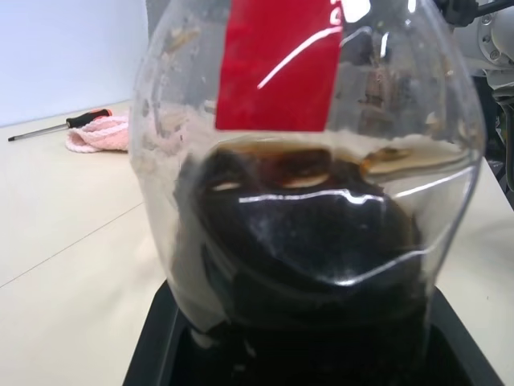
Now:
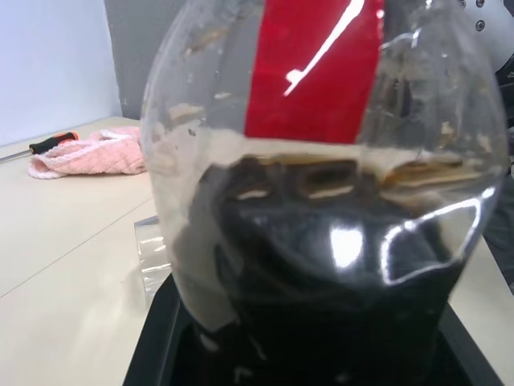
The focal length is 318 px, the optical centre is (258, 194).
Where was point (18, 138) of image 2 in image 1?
[58, 111]
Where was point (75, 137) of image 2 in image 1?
[110, 114]
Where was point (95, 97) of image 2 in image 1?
[130, 76]
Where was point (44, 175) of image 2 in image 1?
[81, 149]
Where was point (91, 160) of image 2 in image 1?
[126, 136]
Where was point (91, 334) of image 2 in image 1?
[124, 307]
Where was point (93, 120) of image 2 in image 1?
[127, 98]
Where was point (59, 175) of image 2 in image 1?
[94, 150]
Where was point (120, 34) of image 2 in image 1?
[159, 13]
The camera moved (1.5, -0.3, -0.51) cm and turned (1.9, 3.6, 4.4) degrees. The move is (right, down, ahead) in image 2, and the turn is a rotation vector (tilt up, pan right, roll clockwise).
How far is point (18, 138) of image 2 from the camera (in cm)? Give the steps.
Same point in image 1: (58, 111)
Lens distortion: too large to triangulate
Depth ~ 64.3 cm
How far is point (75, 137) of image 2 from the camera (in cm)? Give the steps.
Same point in image 1: (110, 114)
Lens distortion: small
Corrected for the turn = (110, 114) rotated by (-1.9, -3.6, -4.4) degrees = (81, 135)
Parallax in x = 81 - 75 = 6 px, too small to triangulate
Depth ~ 60.3 cm
